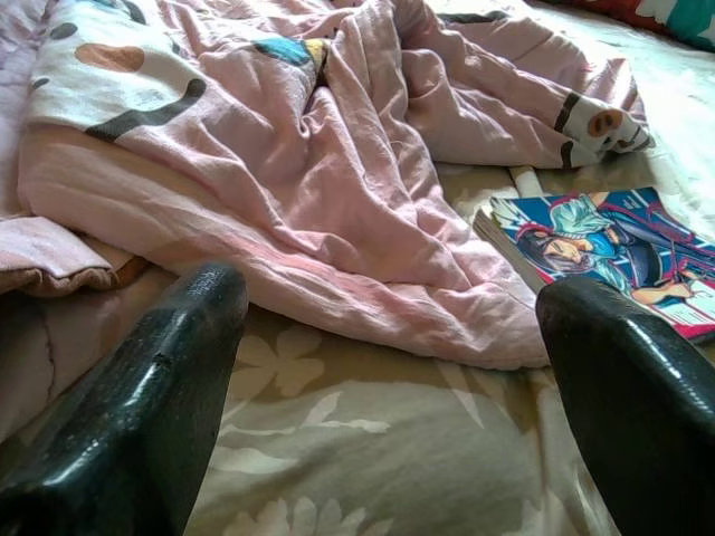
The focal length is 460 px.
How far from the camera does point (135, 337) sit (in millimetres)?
66

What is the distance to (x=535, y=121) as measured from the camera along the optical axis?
40.8cm

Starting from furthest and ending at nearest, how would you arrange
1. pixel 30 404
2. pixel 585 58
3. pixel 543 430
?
pixel 585 58 > pixel 543 430 > pixel 30 404

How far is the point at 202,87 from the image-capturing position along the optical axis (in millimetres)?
249

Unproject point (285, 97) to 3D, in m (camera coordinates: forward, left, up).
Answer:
(0.284, 0.049, 0.108)

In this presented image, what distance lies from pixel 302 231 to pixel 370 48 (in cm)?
16.1

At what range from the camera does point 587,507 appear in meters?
0.22

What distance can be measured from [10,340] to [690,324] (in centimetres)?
36.4

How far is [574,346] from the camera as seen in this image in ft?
0.28

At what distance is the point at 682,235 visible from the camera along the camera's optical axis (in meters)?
0.38

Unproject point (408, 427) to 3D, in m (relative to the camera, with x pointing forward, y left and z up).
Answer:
(0.217, -0.022, -0.077)

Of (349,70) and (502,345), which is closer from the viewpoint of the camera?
(502,345)

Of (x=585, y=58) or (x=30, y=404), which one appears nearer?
(x=30, y=404)

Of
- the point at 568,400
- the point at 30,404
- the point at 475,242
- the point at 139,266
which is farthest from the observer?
the point at 475,242

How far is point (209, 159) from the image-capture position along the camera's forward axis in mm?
223

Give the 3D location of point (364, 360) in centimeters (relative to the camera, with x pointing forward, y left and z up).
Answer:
(23.4, -0.1, -4.8)

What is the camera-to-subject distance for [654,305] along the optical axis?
0.973 ft

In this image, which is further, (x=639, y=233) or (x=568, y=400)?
(x=639, y=233)

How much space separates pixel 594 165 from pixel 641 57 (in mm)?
565

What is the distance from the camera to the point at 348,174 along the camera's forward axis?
266 millimetres

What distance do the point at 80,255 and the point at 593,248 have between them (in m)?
0.32

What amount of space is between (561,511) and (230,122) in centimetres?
26.5
